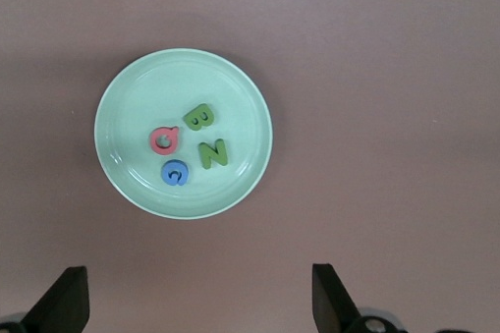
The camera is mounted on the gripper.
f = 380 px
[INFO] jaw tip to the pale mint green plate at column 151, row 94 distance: 0.293 m
